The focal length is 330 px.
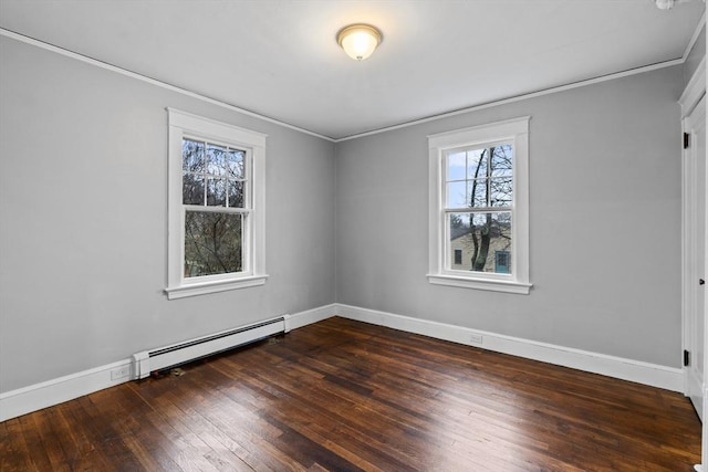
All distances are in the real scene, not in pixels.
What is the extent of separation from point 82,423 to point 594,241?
4.39 m

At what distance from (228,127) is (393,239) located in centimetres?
246

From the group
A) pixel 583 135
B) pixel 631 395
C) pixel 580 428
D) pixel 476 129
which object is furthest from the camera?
pixel 476 129

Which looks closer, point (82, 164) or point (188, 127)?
point (82, 164)

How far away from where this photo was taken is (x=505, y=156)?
3695 mm

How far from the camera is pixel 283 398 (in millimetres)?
2627

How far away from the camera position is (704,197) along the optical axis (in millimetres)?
2279

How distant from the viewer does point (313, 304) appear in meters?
4.80

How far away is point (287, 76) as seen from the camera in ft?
10.0

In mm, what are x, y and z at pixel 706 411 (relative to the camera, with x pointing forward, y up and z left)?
(1741, -928, -1858)

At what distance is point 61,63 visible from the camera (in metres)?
2.59

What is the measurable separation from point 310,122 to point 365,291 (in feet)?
8.07

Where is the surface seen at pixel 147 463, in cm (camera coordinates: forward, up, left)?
(189, -131, 118)

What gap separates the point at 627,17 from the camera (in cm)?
221

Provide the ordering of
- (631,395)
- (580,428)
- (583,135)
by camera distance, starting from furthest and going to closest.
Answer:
(583,135) → (631,395) → (580,428)

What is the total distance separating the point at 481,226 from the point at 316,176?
2394 millimetres

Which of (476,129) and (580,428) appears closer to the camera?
(580,428)

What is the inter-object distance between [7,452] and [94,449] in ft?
1.64

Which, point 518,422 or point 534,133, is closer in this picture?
point 518,422

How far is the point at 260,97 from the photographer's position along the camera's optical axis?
3.54 m

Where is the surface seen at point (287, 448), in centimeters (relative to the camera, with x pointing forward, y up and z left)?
(203, -130, 41)

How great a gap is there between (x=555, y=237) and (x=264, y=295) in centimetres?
332

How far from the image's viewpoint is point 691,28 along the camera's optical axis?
91.2 inches
